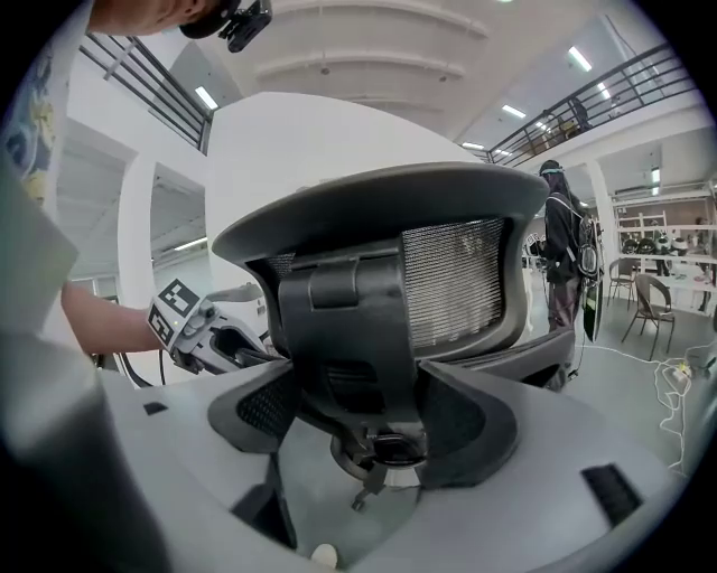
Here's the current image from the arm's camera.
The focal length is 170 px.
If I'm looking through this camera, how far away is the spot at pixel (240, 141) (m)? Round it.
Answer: Around 1.41 m.
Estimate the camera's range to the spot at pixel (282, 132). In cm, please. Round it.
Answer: Roughly 144 cm from the viewpoint.
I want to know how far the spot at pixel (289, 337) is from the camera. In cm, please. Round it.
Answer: 8 cm or so.
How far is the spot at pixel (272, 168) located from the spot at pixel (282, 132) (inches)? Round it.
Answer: Straight line: 19 in.
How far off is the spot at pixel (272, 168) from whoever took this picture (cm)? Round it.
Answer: Its depth is about 147 cm.
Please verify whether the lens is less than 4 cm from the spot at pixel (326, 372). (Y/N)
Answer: N
